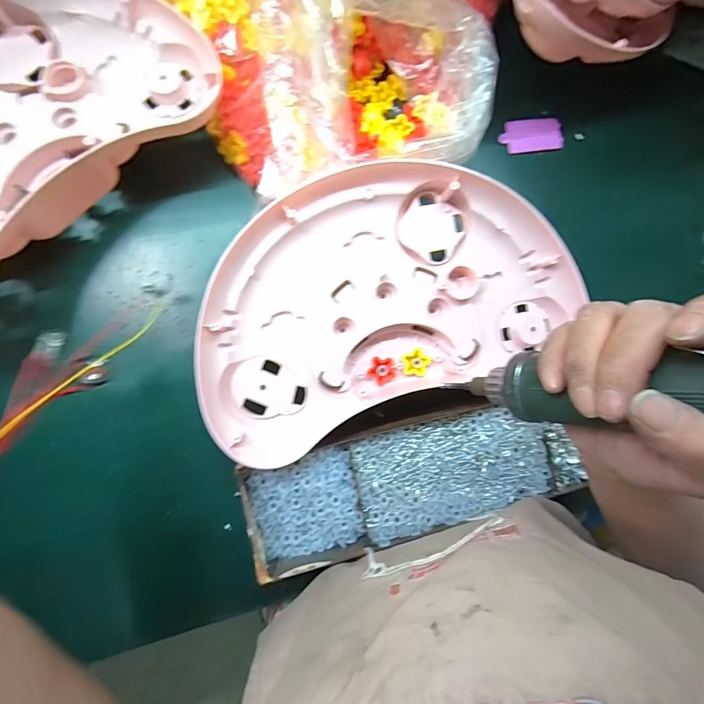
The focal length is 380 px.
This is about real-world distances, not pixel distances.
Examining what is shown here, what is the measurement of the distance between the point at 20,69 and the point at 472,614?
1.763ft

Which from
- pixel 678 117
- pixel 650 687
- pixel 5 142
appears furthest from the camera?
pixel 678 117

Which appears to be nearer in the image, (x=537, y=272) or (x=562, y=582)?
(x=562, y=582)

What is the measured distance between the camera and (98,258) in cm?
36.7

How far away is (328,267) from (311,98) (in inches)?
5.43

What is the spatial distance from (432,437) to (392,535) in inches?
3.69

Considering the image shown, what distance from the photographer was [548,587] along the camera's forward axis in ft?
0.65

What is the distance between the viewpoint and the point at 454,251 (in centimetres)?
35.6

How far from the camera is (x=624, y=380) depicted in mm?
159

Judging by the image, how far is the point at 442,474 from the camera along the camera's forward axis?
0.35 meters

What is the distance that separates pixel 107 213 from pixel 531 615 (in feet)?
1.47

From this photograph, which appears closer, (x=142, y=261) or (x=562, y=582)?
(x=562, y=582)

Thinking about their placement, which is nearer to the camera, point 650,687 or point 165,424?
point 650,687

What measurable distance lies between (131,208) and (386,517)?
37.9 cm

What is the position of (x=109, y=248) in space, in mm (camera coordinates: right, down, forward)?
(-235, -101, 368)

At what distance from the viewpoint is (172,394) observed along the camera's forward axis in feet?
1.19

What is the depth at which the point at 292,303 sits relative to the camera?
0.34 metres

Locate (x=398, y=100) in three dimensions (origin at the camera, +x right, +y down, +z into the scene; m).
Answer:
(0.048, -0.258, 0.389)

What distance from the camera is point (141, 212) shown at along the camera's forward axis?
0.37 metres

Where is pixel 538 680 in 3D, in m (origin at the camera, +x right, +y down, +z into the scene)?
(0.080, 0.142, 0.163)

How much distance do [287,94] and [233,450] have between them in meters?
0.29

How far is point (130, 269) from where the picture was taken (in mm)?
364

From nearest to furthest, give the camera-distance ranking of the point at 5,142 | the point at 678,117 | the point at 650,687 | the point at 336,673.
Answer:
the point at 650,687
the point at 336,673
the point at 5,142
the point at 678,117
